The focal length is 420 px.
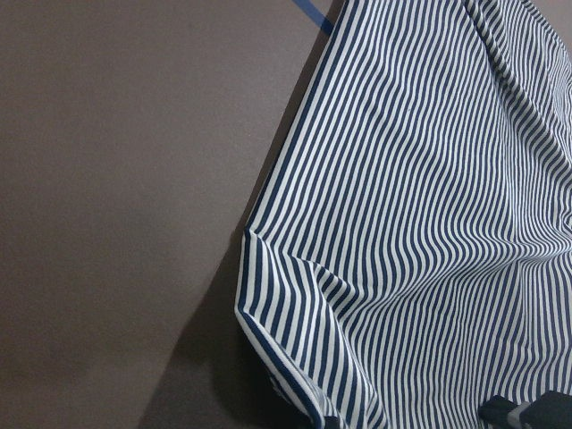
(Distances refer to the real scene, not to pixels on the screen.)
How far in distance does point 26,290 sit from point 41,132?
6.2 centimetres

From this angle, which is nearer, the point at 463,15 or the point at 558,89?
the point at 463,15

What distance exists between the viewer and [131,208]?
180 millimetres

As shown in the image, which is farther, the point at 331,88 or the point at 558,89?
the point at 558,89

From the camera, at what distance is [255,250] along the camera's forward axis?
0.679 feet

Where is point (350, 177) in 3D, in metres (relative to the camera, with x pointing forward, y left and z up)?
(0.253, -0.039, 0.024)

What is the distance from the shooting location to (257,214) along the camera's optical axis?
214 millimetres

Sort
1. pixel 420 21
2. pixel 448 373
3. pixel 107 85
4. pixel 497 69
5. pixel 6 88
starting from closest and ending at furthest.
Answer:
1. pixel 6 88
2. pixel 107 85
3. pixel 448 373
4. pixel 420 21
5. pixel 497 69

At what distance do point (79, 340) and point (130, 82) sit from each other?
11.2cm

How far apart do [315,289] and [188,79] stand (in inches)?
4.87

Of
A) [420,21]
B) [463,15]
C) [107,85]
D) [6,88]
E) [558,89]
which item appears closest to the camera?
[6,88]

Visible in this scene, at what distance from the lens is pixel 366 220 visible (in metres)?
0.255

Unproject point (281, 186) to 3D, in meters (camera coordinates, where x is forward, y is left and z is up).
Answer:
(0.224, 0.002, 0.017)

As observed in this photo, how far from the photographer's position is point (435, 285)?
276 mm

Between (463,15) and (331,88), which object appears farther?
(463,15)

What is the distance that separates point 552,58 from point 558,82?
2.6 centimetres

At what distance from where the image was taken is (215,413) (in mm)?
191

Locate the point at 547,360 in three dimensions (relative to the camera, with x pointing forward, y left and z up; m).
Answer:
(0.325, -0.205, -0.113)

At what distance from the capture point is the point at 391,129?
10.99 inches

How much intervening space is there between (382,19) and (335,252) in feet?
0.555

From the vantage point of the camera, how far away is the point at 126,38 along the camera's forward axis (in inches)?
7.38

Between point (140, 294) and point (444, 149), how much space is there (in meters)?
0.236

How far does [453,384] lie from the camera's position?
0.282m
